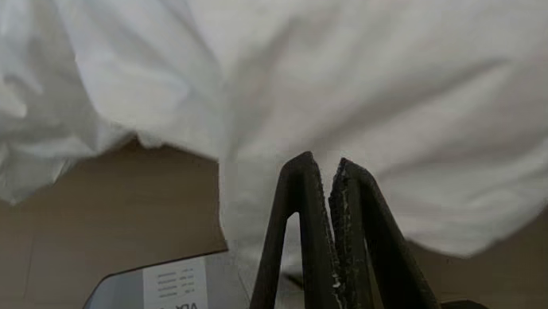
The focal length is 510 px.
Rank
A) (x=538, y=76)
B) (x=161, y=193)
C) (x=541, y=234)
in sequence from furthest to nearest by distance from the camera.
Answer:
(x=161, y=193) → (x=541, y=234) → (x=538, y=76)

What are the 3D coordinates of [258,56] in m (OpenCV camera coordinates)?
(-0.012, -0.074, 0.400)

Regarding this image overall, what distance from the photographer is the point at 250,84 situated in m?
0.42

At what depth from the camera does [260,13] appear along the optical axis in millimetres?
397

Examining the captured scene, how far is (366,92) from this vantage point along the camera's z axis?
0.42m

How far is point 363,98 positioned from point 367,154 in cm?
5.4

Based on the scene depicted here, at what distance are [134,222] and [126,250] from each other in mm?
59

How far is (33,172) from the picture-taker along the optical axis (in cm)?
73.3

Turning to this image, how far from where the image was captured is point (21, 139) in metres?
0.67

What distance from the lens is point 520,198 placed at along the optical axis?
445mm

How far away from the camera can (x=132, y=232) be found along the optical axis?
105.9 cm

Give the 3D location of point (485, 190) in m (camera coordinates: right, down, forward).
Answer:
(0.185, 0.032, 0.445)

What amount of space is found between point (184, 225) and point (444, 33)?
2.435 ft

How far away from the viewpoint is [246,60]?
1.313 feet

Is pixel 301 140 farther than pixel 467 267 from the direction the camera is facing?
No

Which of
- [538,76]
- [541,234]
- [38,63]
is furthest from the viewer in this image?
[541,234]

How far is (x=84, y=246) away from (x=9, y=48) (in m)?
0.62

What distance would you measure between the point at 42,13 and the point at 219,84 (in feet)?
0.76

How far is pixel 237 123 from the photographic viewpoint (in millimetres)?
452

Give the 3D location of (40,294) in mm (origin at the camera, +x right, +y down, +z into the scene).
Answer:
(-493, 296, 1082)

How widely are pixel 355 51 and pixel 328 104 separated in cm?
5.1

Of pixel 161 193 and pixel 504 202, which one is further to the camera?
pixel 161 193

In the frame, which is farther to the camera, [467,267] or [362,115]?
[467,267]
